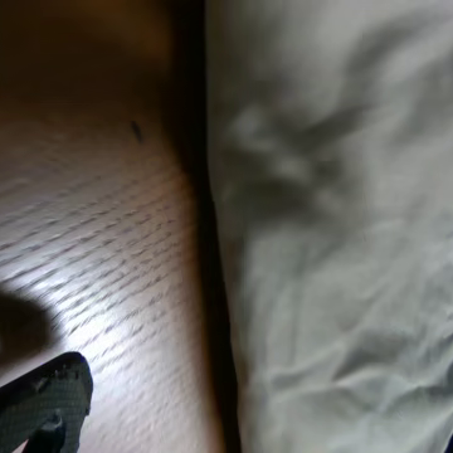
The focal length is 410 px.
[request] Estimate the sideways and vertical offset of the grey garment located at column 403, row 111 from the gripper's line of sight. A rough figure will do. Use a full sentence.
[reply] The sideways and vertical offset from the gripper's axis to the grey garment is 41 millimeters right and 47 millimeters up.
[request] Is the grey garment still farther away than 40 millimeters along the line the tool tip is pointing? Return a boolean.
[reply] true
